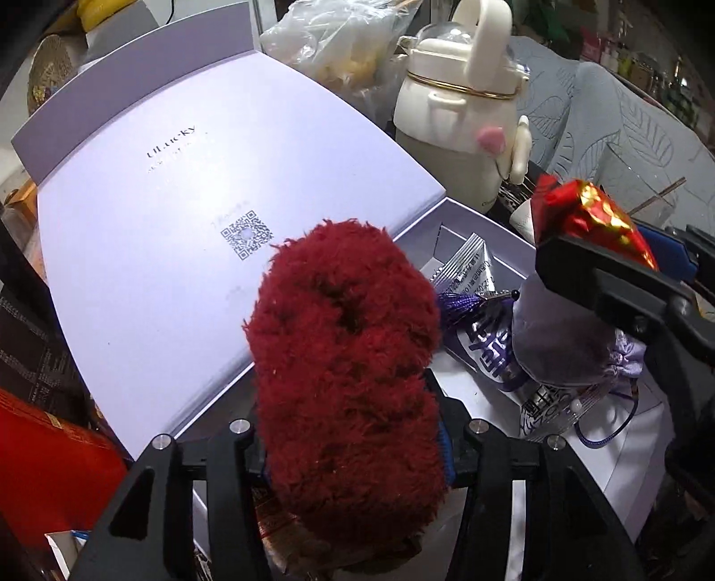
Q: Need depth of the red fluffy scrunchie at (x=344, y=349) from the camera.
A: About 68 millimetres
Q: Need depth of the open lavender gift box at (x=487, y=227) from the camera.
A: About 146 millimetres
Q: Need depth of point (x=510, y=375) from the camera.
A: About 118 millimetres
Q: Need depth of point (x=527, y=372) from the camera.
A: About 105 millimetres
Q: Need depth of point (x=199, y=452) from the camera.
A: About 66 millimetres
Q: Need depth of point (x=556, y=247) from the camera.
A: About 61 millimetres
